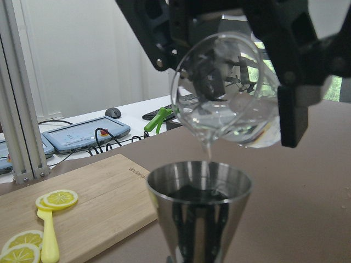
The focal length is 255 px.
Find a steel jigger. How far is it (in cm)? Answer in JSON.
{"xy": [198, 214], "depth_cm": 10.3}
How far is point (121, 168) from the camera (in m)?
0.575
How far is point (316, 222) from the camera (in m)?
0.430
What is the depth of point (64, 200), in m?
0.449
